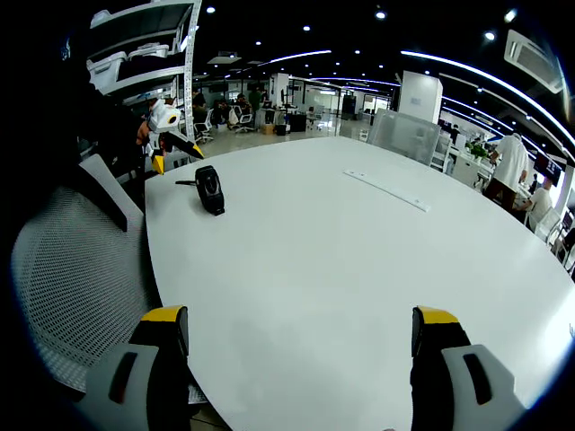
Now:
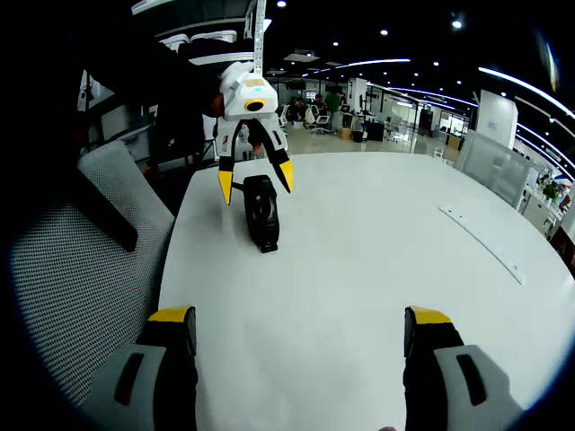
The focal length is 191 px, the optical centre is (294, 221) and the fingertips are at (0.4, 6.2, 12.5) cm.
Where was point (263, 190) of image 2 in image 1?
[211, 173]
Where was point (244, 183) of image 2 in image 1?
[196, 173]
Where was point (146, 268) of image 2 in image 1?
[134, 249]
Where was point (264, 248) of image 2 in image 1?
[216, 212]
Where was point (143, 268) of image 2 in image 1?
[133, 250]
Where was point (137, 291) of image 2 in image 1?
[132, 272]
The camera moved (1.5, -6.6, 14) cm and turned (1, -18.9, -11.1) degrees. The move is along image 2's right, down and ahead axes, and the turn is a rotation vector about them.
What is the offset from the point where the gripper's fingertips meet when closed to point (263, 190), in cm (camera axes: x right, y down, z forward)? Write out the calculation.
Same point in image 1: (211, 173)
Lens distortion: too large to triangulate
Estimated depth ≈ 25.6 cm
Right of the camera ≈ -4.3 cm
Down from the camera ≈ -4.1 cm
Offset = (right, down, depth) - fingertips = (-4.3, -4.1, 25.6) - (0.4, 6.2, 12.5) = (-4.7, -10.3, 13.1) cm
Would the fingertips close on that exact spot? no
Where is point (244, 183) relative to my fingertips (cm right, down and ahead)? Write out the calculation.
Same point in image 1: (196, 173)
Lens distortion: too large to triangulate
Estimated depth ≈ 26.5 cm
Right of the camera ≈ -7.2 cm
Down from the camera ≈ -5.4 cm
Offset = (right, down, depth) - fingertips = (-7.2, -5.4, 26.5) - (0.4, 6.2, 12.5) = (-7.6, -11.6, 14.0) cm
Would the fingertips close on that exact spot? no
